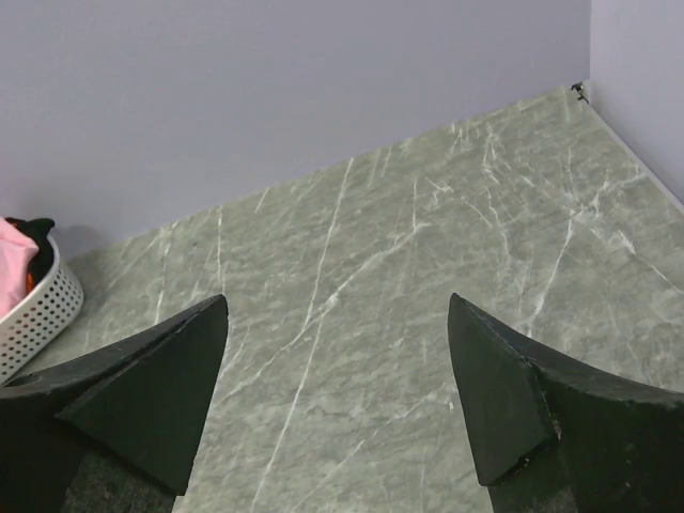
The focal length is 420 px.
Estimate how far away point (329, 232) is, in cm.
57.3
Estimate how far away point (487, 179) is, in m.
0.531
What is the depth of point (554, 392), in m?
0.071
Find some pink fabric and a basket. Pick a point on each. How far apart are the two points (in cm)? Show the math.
Pink fabric: pixel (17, 248), depth: about 59.5 cm
Basket: pixel (53, 304), depth: about 61.2 cm
Difference in the image plane: about 9.1 cm
Depth difference = 61.2 - 59.5 = 1.7 cm
Straight-line distance = sqrt(difference in the image plane^2 + depth difference^2) = sqrt(9.1^2 + 1.7^2) = 9.3 cm
